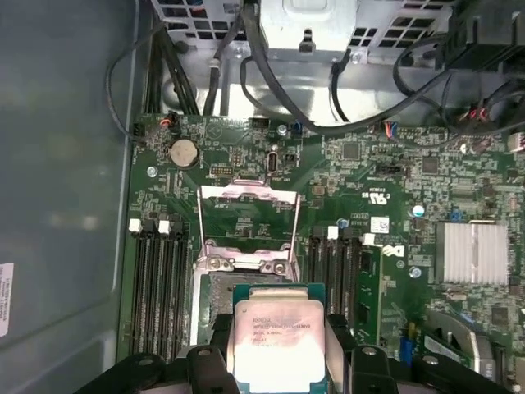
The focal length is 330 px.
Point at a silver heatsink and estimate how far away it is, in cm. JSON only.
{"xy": [472, 249], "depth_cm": 22.2}
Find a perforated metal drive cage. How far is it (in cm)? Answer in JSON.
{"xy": [389, 25], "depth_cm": 22.3}
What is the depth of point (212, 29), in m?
0.239
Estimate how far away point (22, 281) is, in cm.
14.1
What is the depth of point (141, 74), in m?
0.252
